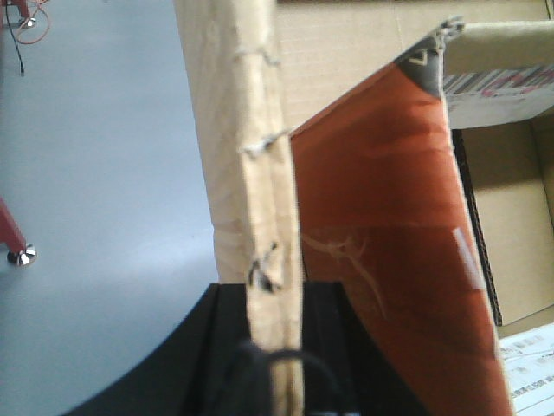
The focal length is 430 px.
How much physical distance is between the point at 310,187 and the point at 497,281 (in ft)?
0.516

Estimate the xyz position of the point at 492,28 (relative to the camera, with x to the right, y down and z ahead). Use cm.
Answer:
(10.0, -7.2, 19.1)

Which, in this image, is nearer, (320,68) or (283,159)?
(283,159)

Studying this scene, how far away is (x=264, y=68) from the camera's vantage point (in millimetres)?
106

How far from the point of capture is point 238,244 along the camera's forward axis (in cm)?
14.3

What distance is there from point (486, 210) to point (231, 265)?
0.210 m

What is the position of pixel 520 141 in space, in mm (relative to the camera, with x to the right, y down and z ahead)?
(188, -36, 321)

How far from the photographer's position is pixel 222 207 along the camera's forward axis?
16.7 cm

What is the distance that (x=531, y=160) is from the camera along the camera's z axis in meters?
0.320

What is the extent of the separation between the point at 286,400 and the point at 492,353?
0.099m

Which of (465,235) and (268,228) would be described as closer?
(268,228)

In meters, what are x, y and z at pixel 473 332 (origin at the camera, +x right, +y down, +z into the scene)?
(0.074, 0.051, 0.155)

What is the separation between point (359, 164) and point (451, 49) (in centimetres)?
6.2

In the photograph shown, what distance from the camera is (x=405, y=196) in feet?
0.555

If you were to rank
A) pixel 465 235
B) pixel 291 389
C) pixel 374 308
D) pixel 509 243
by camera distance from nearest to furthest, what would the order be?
pixel 291 389 → pixel 465 235 → pixel 374 308 → pixel 509 243

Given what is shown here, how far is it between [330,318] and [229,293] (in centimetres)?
2.7

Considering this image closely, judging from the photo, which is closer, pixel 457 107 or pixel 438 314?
pixel 438 314

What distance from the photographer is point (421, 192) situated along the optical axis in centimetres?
16.1

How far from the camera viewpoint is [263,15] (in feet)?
0.344

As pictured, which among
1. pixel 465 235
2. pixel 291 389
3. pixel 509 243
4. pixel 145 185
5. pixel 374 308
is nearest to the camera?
pixel 291 389

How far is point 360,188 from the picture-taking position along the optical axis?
0.197 meters

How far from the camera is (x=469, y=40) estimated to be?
188 mm

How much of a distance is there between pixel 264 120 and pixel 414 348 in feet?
0.456
